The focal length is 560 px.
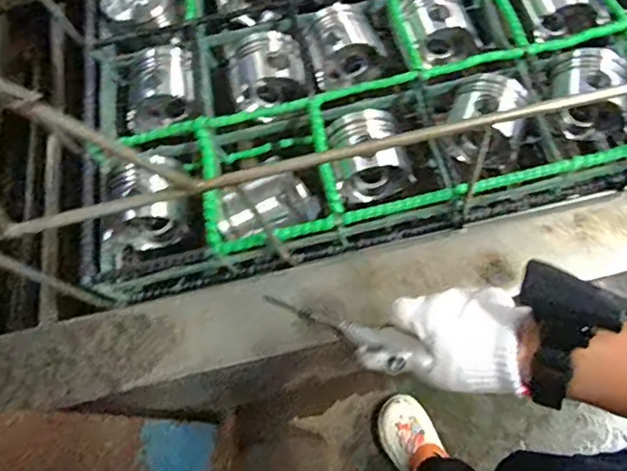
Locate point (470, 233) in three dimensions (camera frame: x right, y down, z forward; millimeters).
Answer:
(180, -4, 623)

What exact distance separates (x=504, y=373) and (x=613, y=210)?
306mm

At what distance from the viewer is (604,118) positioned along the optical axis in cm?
64.0

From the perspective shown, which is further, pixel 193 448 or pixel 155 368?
pixel 193 448

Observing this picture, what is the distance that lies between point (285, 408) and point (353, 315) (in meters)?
0.77

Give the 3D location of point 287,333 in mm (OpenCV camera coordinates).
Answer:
(-25, 100, 631)

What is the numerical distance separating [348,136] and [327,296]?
18.2 centimetres

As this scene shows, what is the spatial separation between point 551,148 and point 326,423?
2.791ft

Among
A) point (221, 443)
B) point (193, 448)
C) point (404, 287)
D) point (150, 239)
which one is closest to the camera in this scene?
point (404, 287)

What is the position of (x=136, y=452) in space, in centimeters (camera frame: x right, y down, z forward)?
(-19.8, 24.2, 71.8)

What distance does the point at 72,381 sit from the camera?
641 mm

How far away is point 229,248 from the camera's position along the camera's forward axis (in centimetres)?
59.4

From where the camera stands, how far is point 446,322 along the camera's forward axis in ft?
1.44

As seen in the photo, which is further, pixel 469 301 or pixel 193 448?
pixel 193 448

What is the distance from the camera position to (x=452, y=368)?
429 millimetres

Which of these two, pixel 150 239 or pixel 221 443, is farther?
pixel 221 443

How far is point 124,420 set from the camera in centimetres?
70.6

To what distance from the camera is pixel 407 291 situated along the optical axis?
60.6cm

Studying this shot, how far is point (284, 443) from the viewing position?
4.236 ft

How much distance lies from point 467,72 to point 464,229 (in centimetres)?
18.9

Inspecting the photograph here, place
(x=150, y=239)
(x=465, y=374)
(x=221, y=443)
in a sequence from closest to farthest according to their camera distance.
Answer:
(x=465, y=374), (x=150, y=239), (x=221, y=443)

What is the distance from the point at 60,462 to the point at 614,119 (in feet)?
2.25

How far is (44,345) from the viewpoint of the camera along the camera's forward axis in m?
0.65
